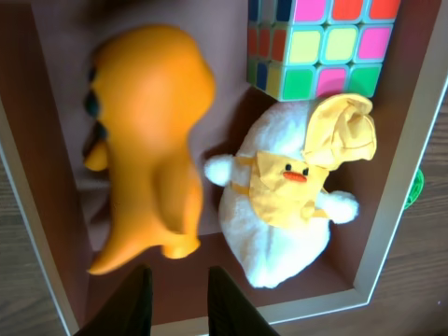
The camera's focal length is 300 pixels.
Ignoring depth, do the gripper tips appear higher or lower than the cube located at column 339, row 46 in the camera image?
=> lower
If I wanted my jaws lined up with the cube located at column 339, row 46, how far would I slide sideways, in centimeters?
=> 8 centimeters right
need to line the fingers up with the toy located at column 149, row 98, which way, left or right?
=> left
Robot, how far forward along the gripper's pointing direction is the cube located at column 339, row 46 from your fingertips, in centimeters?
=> about 9 centimeters
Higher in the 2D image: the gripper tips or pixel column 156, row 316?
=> the gripper tips
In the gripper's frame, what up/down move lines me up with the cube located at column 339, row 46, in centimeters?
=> 6 centimeters up
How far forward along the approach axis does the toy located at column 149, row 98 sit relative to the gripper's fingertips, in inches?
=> about 3 inches
